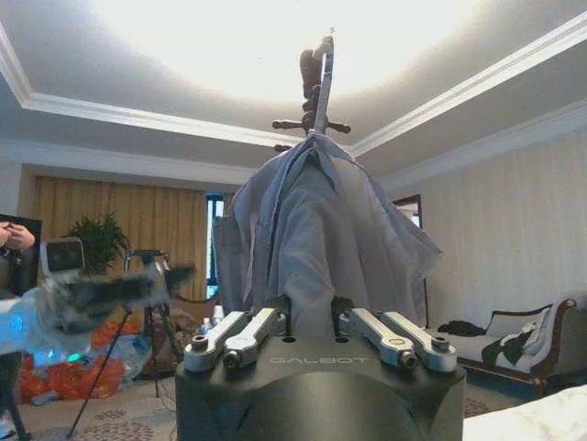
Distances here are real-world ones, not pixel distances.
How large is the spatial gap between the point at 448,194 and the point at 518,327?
170.5 cm

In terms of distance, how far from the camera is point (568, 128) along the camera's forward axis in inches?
127.00

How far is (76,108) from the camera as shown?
328.0cm

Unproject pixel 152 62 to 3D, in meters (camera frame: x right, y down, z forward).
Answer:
(-1.037, -1.218, 2.712)

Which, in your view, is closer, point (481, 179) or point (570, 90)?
point (570, 90)

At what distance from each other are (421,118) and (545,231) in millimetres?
1581

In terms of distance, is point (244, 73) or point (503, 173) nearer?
point (244, 73)

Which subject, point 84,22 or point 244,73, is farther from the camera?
point 244,73

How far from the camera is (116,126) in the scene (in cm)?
353.0

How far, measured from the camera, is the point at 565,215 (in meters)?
3.212

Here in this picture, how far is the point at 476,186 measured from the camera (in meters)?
4.054

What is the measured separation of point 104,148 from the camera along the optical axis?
4.103m

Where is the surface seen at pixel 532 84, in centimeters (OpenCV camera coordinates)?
(193.5, -110.7, 282.9)

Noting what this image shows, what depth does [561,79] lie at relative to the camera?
275.7 cm

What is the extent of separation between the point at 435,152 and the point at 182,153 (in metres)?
3.083

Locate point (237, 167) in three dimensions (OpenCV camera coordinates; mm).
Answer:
(-714, -761, 4936)

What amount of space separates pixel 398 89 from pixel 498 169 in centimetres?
155.8

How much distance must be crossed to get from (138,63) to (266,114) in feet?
4.199

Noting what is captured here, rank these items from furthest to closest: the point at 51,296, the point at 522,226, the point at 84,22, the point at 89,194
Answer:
the point at 89,194
the point at 522,226
the point at 84,22
the point at 51,296

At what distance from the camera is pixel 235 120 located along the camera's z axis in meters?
3.740

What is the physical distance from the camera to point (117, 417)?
8.658 ft

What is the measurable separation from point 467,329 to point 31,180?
5212 mm

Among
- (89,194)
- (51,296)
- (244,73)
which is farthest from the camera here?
(89,194)
